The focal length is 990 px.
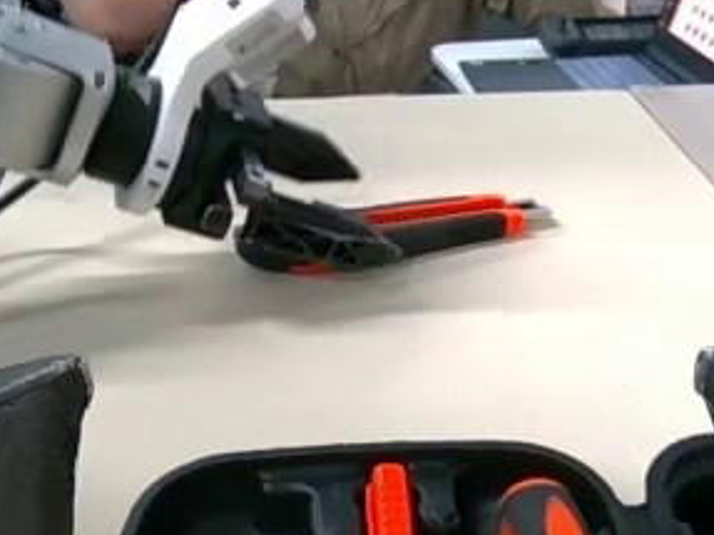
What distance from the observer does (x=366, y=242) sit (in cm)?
43.7

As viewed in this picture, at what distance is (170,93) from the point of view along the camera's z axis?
38.4 centimetres

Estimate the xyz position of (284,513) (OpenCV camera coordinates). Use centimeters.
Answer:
(-2.1, 7.2, 28.4)

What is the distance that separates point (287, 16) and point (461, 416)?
164 millimetres

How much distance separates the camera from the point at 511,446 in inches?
11.56

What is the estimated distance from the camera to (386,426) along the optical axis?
351 mm

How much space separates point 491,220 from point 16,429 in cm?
40.6

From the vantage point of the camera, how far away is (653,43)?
1089 mm

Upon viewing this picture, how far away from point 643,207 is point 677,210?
0.055 ft

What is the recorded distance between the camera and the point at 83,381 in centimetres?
10.2

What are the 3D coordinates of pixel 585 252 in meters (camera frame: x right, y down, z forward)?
(0.106, -0.007, 0.467)

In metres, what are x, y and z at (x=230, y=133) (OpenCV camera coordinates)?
(-0.050, -0.053, 0.397)

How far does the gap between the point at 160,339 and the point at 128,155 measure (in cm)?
7.5

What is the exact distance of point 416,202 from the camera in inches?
18.87

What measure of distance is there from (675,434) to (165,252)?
0.246 meters

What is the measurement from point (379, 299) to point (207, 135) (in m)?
0.101

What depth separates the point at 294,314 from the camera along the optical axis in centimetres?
42.1

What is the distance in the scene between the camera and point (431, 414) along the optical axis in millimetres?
357
